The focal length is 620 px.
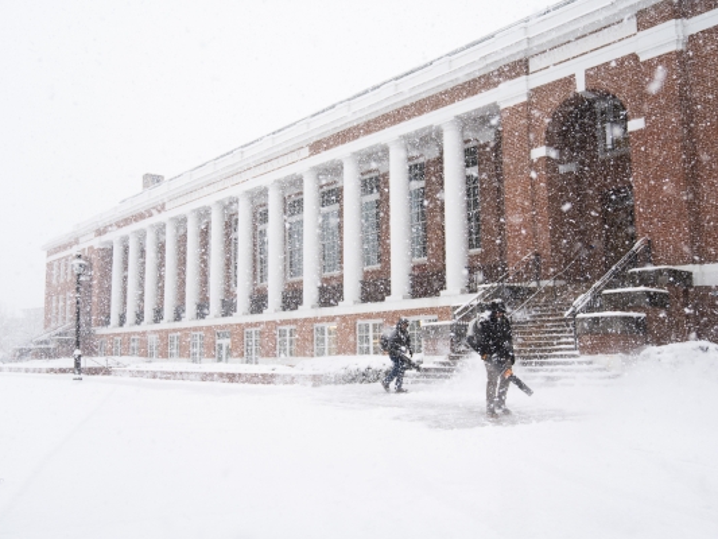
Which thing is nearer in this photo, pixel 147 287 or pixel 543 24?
pixel 543 24

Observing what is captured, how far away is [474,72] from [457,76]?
72 cm

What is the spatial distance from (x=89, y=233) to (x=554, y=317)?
1793 inches

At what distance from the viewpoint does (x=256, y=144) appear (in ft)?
112

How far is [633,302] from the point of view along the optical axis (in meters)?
14.7

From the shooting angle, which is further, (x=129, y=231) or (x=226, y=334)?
(x=129, y=231)

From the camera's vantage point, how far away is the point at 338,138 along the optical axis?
28.7 metres

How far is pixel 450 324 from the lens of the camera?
1807cm

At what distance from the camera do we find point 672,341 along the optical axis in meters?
16.0

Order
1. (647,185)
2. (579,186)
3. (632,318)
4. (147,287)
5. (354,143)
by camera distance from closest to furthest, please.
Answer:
(632,318), (647,185), (579,186), (354,143), (147,287)

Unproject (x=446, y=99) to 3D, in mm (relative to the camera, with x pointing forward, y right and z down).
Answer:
(24074, 3415, -6649)

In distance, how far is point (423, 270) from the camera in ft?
90.8

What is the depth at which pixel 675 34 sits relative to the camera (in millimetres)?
17671

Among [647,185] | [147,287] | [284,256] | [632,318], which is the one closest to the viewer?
[632,318]

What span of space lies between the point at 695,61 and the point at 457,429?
14.6m

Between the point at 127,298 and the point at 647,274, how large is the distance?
4022cm

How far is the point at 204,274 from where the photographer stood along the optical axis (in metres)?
43.0

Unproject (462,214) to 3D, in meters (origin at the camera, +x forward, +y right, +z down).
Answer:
(23.50, 3.95, -2.08)

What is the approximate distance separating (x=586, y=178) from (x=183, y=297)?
103 ft

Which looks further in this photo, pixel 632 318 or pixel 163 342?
pixel 163 342

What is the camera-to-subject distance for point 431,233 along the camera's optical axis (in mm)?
27573

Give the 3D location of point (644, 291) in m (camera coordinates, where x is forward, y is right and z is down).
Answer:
(14.66, 6.78, 0.53)

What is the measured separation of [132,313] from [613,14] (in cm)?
3801
